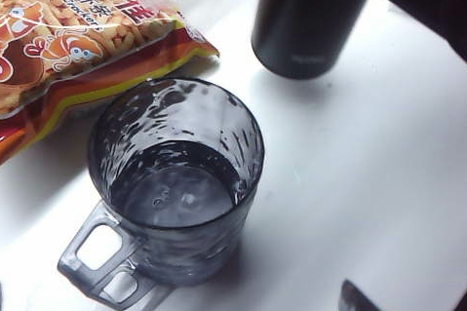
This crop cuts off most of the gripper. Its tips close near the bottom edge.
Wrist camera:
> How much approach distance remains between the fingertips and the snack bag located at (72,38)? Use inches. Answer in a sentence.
The axial distance from the jaws to the snack bag located at (72,38) is 7.6 in.
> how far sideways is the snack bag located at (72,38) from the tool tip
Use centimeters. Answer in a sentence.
In the left-right direction, the snack bag located at (72,38) is displaced from the claw by 7.4 cm to the left.
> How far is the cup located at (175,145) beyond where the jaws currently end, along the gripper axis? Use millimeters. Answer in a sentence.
For the fingertips to be even with the cup located at (175,145), the arm must advance 152 mm.
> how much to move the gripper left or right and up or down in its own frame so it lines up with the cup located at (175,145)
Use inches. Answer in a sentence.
In the gripper's own frame, pointing the fingers straight at the cup located at (175,145) calls for a shift of 0.4 in to the left and 2.3 in down.
